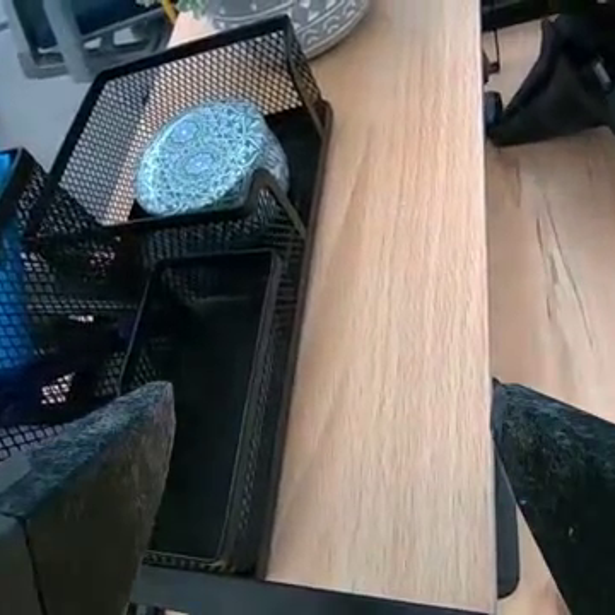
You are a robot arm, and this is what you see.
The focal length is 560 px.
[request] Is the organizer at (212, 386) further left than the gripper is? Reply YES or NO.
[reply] YES
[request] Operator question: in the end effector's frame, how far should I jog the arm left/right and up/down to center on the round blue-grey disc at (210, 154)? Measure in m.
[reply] Move 0.041 m left and 0.040 m up.
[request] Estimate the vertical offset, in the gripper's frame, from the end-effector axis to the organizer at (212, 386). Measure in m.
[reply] Move 0.039 m down.
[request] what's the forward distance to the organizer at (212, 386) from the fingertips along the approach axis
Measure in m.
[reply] The organizer at (212, 386) is 0.085 m ahead.
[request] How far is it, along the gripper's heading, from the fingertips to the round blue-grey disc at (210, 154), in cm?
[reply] About 13.2 cm, forward only.
